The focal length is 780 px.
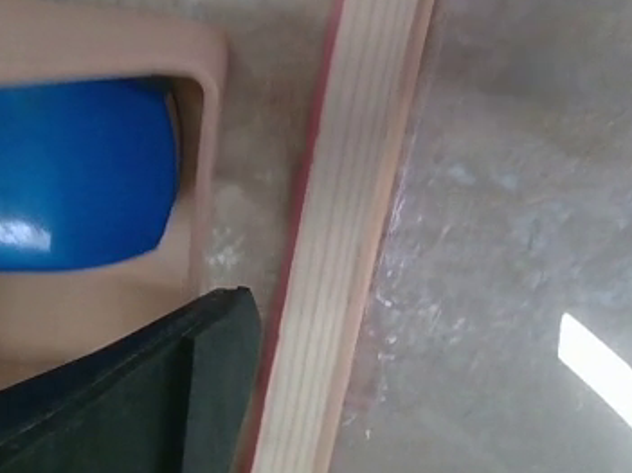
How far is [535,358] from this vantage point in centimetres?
20.8

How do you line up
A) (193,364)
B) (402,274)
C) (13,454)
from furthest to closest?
1. (402,274)
2. (193,364)
3. (13,454)

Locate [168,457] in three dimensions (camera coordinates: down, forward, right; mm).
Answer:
(31, 119, -20)

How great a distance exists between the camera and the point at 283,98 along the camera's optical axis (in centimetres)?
17.7

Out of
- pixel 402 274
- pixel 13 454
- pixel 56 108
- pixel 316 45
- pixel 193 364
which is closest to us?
pixel 13 454

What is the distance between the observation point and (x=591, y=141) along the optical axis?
184 millimetres

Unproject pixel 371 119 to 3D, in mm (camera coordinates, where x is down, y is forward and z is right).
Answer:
(-27, 179, 13)

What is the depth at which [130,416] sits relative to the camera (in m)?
0.107

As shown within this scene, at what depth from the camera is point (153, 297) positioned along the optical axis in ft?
0.629

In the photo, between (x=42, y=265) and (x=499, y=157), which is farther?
(x=499, y=157)

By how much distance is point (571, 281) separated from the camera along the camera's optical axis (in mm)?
199

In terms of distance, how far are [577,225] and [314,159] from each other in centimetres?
7.0

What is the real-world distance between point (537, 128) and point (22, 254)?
0.369 ft

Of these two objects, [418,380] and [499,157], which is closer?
[499,157]

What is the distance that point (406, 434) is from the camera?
0.216 metres

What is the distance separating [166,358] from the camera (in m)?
0.117

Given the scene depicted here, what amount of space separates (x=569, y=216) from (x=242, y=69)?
0.289 ft

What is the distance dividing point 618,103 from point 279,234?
0.290 ft

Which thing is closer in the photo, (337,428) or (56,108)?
(56,108)

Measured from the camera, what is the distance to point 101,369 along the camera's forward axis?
10.8cm

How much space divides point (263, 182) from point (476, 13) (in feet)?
0.204

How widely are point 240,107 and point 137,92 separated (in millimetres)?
29

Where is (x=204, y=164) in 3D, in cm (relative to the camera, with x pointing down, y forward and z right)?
(-1.3, 13.9, -1.8)
